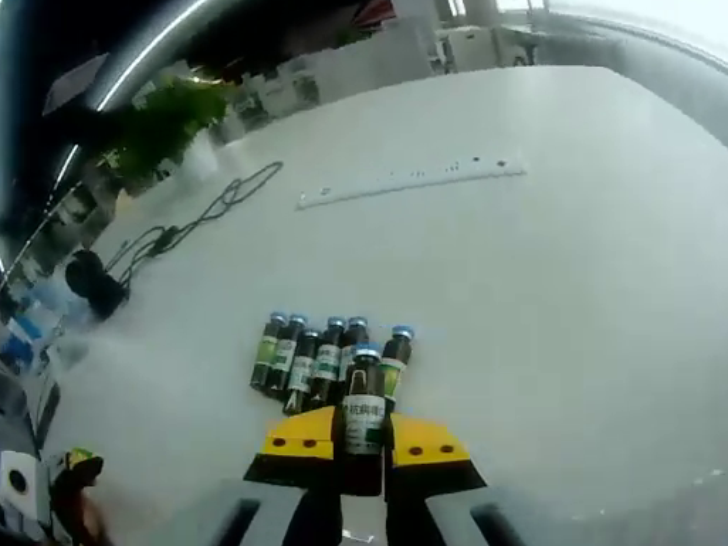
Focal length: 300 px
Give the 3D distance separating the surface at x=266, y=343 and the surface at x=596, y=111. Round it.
59cm
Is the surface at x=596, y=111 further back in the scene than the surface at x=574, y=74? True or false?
false
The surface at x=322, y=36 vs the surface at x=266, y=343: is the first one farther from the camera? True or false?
true
